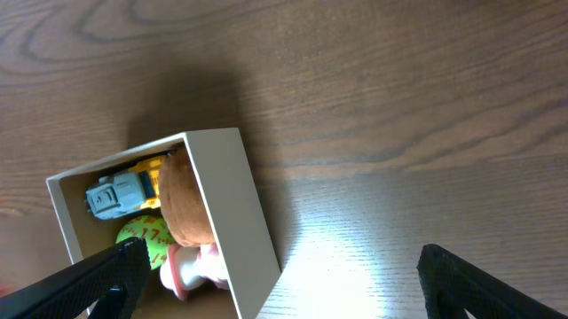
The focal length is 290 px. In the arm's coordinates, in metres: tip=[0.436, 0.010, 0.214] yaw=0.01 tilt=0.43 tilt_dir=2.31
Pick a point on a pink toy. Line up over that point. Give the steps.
Pink toy: pixel (192, 265)
Where the gripper would land: (343, 168)
Error right in the picture ~ -0.162 m
Error up in the picture ~ -0.114 m
Picture right, in the arm's axes = (cos(yaw), sin(yaw)) = (cos(0.01), sin(0.01)) = (1.000, 0.010)
Picture up, in the arm's axes = (-sin(yaw), cos(yaw)) = (-0.010, 1.000)
Move = error right * picture right + error up * picture up = -0.162 * (1.000, 0.010) + (-0.114) * (-0.010, 1.000) = (-0.161, -0.116) m
Target = tip + move = (0.436, 0.010) + (-0.161, -0.116) = (0.275, -0.106) m
Length of the move = sqrt((-0.161)**2 + (-0.116)**2) = 0.198 m
Lined up before moving (within 0.02 m)? 0.198 >= 0.02, so no
